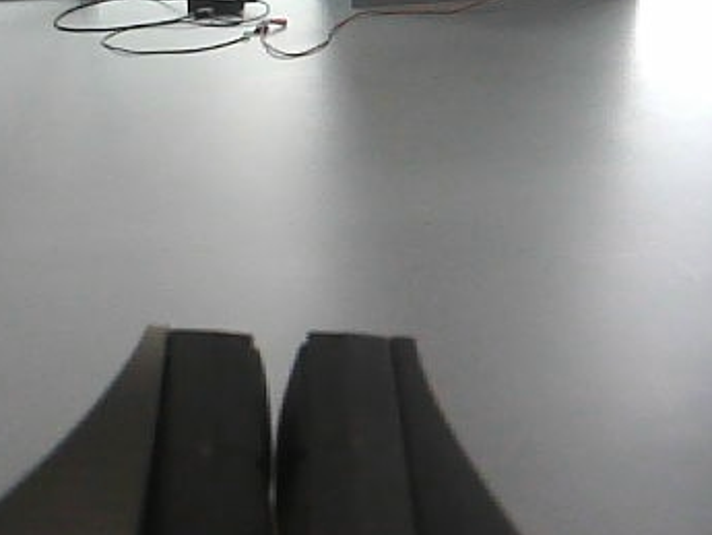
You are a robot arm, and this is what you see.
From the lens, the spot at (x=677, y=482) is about 139.9 centimetres away.
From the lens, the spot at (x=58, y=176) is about 215.9 centimetres away.
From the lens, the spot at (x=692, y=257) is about 186.8 centimetres away.
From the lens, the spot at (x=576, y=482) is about 139.7 centimetres away.
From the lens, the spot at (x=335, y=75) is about 263.6 centimetres away.
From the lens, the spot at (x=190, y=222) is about 198.2 centimetres away.
